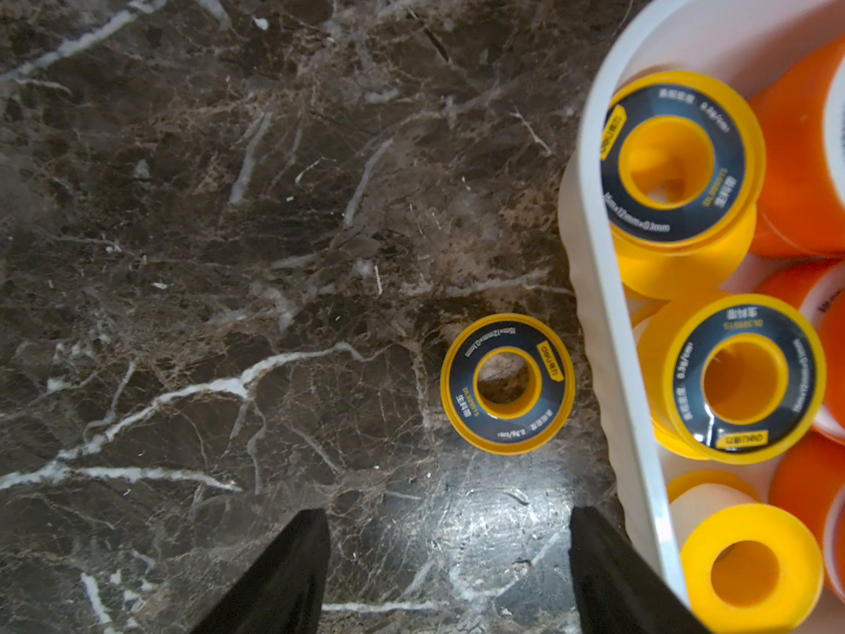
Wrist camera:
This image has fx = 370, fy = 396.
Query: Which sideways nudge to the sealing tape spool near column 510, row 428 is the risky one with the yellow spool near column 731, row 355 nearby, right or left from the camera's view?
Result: Right
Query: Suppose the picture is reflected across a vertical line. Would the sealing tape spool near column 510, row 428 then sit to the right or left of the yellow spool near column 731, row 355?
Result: Right
